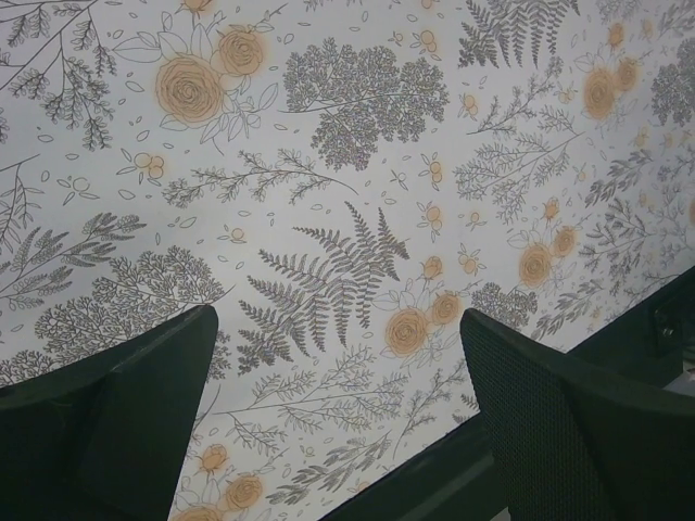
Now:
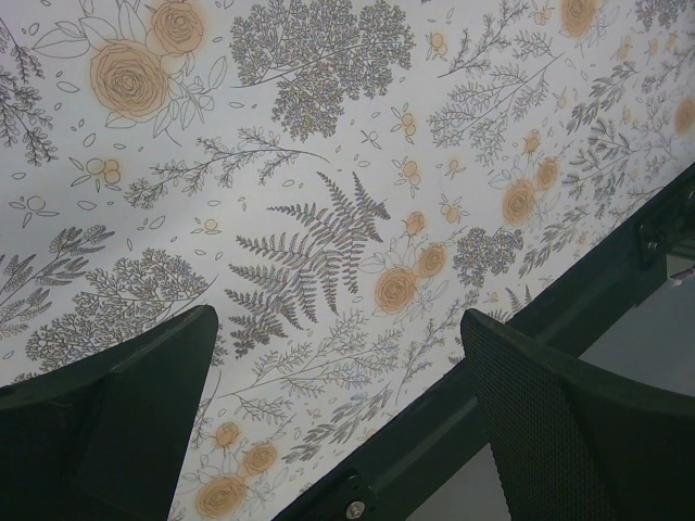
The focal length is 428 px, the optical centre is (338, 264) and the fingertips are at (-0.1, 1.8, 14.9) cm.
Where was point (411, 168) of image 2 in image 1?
[434, 213]
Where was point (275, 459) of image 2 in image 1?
[259, 497]
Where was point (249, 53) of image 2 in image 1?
[299, 84]
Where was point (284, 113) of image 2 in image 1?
[322, 142]
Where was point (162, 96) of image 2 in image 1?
[215, 108]
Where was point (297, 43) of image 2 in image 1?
[343, 83]
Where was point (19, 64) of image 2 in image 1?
[97, 61]
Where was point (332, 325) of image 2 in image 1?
[339, 357]
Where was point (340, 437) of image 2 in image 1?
[330, 485]
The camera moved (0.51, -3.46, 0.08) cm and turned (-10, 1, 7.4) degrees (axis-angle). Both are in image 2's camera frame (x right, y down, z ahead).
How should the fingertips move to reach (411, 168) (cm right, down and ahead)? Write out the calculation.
In image 1: (434, 213)
Lens distortion: small
Without the rotation = (434, 213) rotated by (10, -1, -7.4) degrees = (417, 123)
Shift in y = 123 - 168 = -45 px
Pixels from centre = 123 - 264 = -141 px
Depth = (focal length × move down - pixels from centre × move ahead) / shift = (428 × (-3.46) - (-141) × 0.08) / (-45) = (-1480.88 - (-11.28)) / (-45) = -1469.6 / (-45) = 32.7 cm
Right of the camera = (x - centre x) × depth / focal length = (411 - 338) × 32.7 / 428 = 5.6 cm
Down from the camera = (y - centre y) × depth / focal length = (168 - 264) × 32.7 / 428 = -7.3 cm
From the fingertips = (right, down, depth) - fingertips = (5.6, -7.3, 32.7) - (-0.1, 1.8, 14.9) = (5.7, -9.1, 17.8) cm
Between the fingers? no
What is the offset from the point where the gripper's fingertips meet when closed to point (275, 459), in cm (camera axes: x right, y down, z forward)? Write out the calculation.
In image 1: (259, 497)
Lens distortion: small
Without the rotation = (259, 497) rotated by (10, -1, -7.4) degrees = (281, 416)
Shift in y = 416 - 459 = -43 px
Pixels from centre = 416 - 264 = 152 px
Depth = (focal length × move down - pixels from centre × move ahead) / shift = (428 × (-3.46) - 152 × 0.08) / (-43) = (-1480.88 - 12.16) / (-43) = -1493.04 / (-43) = 34.7 cm
Right of the camera ≈ -5.2 cm
Down from the camera ≈ 16.0 cm
From the fingertips = (right, down, depth) - fingertips = (-5.2, 16.0, 34.7) - (-0.1, 1.8, 14.9) = (-5.1, 14.2, 19.8) cm
Between the fingers? no
